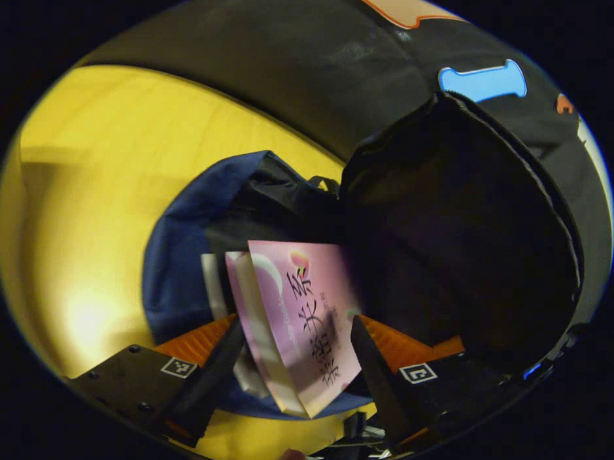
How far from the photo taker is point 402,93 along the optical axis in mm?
267

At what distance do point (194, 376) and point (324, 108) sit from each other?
437 millimetres

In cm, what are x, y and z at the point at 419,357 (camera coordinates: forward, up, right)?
(7.7, -7.3, 5.8)

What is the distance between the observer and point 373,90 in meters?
0.274

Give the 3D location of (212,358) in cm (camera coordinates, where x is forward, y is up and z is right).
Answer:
(7.7, -7.1, -4.7)

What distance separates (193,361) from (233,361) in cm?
4.1

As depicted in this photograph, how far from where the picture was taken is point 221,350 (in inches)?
3.47

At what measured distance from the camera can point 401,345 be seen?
0.305 feet

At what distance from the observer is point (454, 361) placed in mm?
59

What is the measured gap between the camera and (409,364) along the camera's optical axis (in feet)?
0.237

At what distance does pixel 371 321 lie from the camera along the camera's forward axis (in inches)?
5.15

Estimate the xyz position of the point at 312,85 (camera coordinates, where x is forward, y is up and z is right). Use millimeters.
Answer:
(273, 277, 11)

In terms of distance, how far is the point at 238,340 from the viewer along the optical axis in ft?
0.394

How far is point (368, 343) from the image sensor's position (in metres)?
0.101
